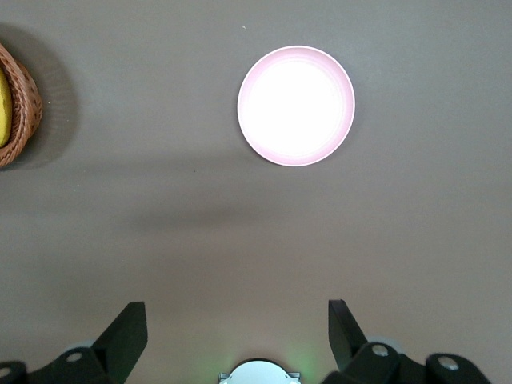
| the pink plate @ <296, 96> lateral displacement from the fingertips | Right 8 centimeters. |
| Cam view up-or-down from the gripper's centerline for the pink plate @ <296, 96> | Up. |
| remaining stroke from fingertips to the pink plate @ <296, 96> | 39 centimeters. |
